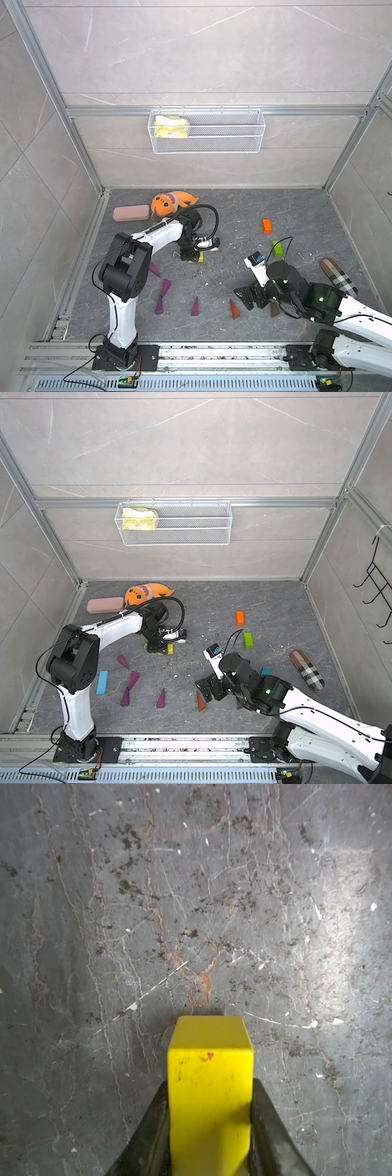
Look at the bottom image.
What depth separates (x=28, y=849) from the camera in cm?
10.2

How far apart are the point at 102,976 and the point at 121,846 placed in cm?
5.8

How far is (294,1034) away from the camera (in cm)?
11.2

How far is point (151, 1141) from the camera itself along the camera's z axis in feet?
0.220

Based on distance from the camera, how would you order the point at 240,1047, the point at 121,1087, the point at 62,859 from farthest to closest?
the point at 121,1087 → the point at 62,859 → the point at 240,1047

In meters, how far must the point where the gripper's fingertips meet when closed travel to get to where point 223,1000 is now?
0.040

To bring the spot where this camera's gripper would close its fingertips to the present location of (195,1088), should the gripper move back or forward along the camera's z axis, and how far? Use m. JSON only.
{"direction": "back", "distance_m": 0.023}

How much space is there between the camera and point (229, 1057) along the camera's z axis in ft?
0.235

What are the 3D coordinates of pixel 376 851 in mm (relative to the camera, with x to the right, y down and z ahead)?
(82, -54, 91)

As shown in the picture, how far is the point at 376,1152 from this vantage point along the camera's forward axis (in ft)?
0.407

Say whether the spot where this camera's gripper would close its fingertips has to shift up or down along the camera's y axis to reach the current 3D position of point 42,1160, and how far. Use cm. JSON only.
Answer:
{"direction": "down", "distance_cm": 5.2}

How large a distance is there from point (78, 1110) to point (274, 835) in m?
0.167

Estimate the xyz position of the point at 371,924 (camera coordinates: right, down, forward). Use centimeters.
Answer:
(8.4, -2.5, 9.8)

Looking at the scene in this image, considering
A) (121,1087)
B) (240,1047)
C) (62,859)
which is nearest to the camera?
(240,1047)

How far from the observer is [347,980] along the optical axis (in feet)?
0.341

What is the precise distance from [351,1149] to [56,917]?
19.8cm

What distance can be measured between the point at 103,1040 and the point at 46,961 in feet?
0.151

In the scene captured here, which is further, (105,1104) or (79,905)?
(105,1104)

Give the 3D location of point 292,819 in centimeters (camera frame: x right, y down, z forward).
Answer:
(4.2, -6.6, 9.1)

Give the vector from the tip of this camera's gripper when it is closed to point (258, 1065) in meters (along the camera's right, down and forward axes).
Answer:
(0.027, -0.004, 0.020)

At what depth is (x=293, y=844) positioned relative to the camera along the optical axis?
0.305 feet

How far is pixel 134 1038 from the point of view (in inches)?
4.65

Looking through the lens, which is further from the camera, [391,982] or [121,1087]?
[121,1087]

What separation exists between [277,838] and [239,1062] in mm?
89

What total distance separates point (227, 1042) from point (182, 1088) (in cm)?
2.0

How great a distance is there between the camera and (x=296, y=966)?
10.4cm

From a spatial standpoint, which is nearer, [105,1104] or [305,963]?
[305,963]
